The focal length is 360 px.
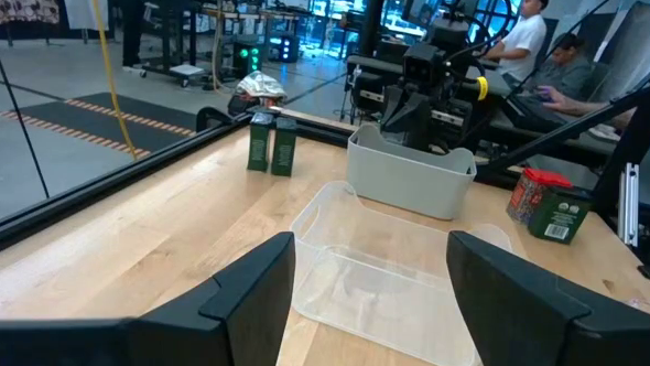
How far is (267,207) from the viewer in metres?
0.484

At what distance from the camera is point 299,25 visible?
469.9cm

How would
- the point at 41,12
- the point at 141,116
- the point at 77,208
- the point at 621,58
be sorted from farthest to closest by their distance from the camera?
the point at 41,12, the point at 141,116, the point at 621,58, the point at 77,208

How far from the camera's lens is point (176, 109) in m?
3.434

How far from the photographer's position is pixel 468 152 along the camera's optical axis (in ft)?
1.931

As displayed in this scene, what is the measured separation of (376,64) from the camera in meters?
1.025

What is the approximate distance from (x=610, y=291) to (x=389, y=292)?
0.302 meters

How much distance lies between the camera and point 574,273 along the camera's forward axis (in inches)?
18.03

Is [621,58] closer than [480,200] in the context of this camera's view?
No

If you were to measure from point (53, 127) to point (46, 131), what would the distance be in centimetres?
9.7

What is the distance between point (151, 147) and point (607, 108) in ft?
8.676

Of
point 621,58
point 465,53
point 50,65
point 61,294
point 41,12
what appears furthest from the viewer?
point 41,12

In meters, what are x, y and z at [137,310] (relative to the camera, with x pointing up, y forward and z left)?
(-0.107, 0.301, 0.158)

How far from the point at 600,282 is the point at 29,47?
6021 millimetres

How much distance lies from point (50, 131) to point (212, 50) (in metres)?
2.676

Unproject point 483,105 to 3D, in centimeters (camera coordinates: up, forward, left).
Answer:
(20.6, 93.8, -42.1)

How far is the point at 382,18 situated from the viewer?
101.5cm

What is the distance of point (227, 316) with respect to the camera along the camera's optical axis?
2.40 inches

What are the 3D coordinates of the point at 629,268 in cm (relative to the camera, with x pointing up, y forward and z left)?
(-12.2, 49.2, -43.7)

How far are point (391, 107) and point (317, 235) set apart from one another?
0.220m

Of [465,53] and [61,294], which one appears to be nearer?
[61,294]

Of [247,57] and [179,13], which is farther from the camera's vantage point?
[247,57]

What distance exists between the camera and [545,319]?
6.0cm
